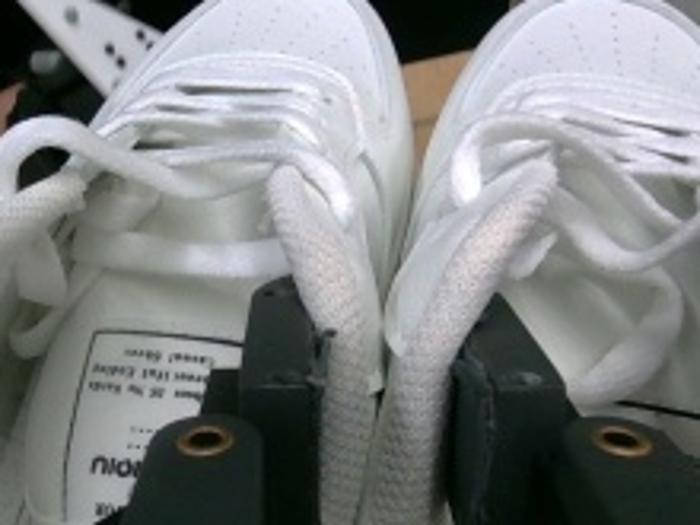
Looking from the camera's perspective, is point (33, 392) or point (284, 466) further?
point (33, 392)

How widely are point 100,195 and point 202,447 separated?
7.3 cm

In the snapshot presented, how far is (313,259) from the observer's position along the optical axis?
0.313 ft

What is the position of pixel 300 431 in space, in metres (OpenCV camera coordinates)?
(-0.006, 0.019, 0.077)

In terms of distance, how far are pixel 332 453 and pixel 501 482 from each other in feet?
0.073

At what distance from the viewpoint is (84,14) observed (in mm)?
298

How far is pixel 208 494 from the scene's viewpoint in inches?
2.42

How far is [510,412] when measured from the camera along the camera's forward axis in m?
0.075

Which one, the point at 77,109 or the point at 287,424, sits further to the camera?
the point at 77,109

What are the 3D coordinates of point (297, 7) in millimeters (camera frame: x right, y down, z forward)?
(-15, -70, 194)

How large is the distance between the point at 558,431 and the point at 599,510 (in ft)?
0.042

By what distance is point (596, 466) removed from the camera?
68 millimetres

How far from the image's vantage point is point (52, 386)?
125 millimetres

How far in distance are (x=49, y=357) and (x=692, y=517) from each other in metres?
0.111

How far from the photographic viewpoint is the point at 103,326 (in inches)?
5.21

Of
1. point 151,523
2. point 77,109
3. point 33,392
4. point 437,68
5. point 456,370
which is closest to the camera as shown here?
point 151,523

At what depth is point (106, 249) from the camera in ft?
0.442

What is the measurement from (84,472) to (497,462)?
0.231 ft

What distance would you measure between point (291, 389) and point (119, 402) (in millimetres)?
55

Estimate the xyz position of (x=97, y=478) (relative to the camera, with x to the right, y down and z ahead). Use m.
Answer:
(-0.041, 0.035, 0.109)

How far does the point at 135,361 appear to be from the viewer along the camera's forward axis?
0.412ft

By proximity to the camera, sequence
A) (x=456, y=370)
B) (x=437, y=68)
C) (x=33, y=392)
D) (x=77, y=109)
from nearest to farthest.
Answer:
(x=456, y=370) < (x=33, y=392) < (x=77, y=109) < (x=437, y=68)

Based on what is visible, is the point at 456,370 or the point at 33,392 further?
the point at 33,392
